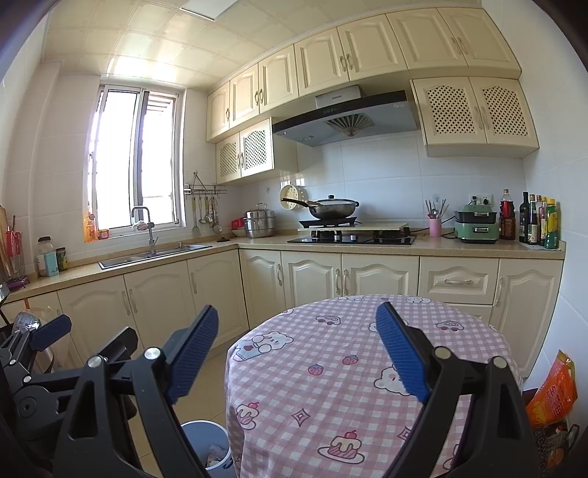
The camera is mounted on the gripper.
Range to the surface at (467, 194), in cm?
around 117 cm
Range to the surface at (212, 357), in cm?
around 144 cm
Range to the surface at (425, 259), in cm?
around 92 cm
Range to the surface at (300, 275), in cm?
around 135 cm
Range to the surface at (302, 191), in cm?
around 192 cm
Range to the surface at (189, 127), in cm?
around 178 cm
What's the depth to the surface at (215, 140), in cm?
around 196 cm
